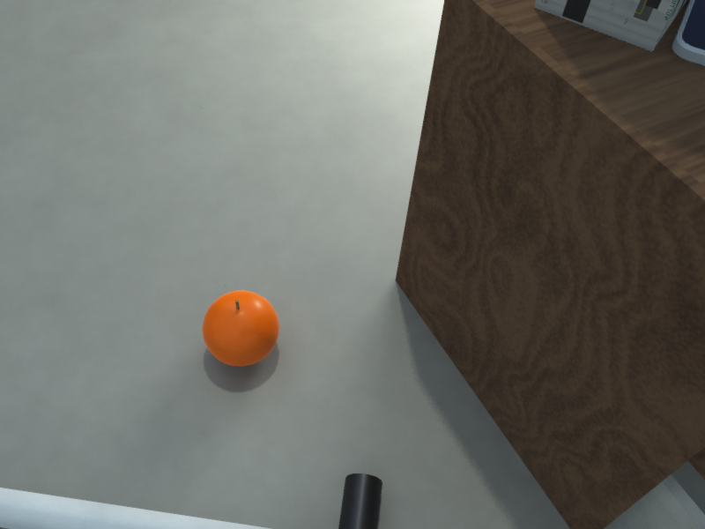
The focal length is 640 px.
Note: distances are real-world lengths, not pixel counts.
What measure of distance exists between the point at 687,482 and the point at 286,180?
446mm

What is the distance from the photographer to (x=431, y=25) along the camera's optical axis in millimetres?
860

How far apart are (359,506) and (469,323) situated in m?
0.157

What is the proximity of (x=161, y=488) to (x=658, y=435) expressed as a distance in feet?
1.096

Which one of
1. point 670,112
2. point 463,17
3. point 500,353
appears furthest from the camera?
point 500,353

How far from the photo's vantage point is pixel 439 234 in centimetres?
48.3

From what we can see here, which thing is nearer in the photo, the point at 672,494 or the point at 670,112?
the point at 670,112

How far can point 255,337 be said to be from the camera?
0.493 metres

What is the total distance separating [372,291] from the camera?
58.3 cm

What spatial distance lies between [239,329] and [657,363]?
0.961ft

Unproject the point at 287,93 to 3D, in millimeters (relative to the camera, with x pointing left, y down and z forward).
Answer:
(76, -201, 754)

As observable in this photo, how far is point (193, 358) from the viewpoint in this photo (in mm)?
532

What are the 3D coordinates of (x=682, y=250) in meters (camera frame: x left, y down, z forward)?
(-0.146, -0.006, 0.284)

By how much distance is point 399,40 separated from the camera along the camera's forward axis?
83.3 cm

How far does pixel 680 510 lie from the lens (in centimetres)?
36.4

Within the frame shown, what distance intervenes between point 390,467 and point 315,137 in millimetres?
378

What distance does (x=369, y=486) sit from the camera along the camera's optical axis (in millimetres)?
448

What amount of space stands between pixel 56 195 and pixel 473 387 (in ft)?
1.452

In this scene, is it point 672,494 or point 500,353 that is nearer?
point 672,494

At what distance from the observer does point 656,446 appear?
346 millimetres

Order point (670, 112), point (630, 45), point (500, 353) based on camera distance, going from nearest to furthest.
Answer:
point (670, 112)
point (630, 45)
point (500, 353)

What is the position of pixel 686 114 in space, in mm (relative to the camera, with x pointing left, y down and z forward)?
(-157, -71, 300)
